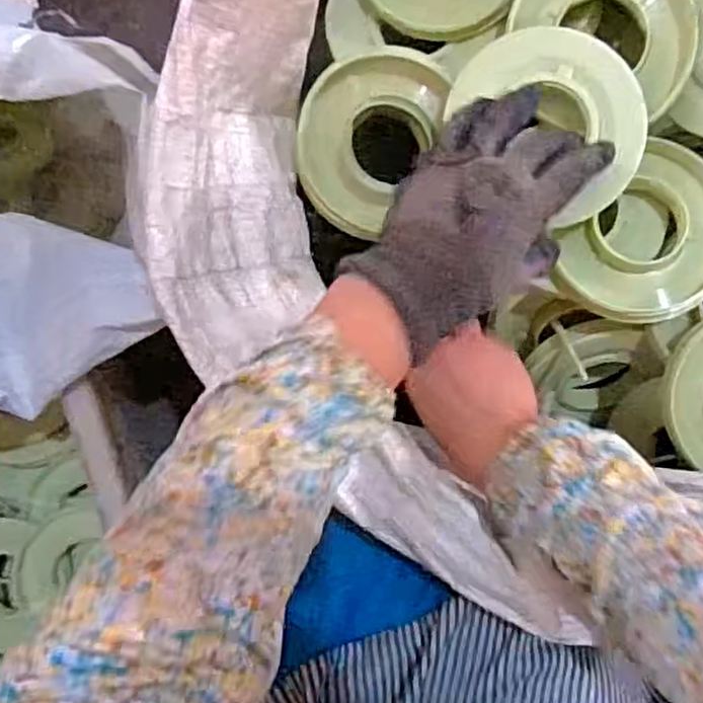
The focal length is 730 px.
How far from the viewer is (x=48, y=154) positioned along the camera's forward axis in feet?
3.302

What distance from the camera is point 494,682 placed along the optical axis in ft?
1.502

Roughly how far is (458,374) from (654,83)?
248mm

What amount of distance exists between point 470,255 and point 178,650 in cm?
21.9

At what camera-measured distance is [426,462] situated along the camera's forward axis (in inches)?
18.84

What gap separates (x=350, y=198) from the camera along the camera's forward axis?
55.8 centimetres

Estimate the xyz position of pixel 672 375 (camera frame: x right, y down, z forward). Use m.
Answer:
(0.221, 0.016, 0.473)

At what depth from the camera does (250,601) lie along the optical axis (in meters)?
0.329

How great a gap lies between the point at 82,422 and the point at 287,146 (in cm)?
31.2

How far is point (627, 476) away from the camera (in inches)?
15.49

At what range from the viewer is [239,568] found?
0.325 meters

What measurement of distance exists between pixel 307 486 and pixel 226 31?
0.310 m

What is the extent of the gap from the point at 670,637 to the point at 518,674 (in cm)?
13.5

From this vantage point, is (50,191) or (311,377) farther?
(50,191)

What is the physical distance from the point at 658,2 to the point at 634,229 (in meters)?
0.155

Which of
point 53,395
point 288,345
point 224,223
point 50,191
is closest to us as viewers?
point 288,345

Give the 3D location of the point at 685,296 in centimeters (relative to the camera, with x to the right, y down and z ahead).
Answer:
(23.6, -3.9, 48.2)

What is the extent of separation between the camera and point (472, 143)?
0.404m

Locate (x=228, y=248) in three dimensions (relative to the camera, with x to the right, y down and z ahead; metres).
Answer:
(-0.083, -0.074, 0.535)

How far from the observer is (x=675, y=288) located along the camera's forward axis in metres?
0.487

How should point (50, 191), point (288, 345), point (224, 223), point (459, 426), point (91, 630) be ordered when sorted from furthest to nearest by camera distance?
point (50, 191) > point (224, 223) > point (459, 426) > point (288, 345) > point (91, 630)

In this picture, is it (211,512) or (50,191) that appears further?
(50,191)

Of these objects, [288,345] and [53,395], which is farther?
[53,395]
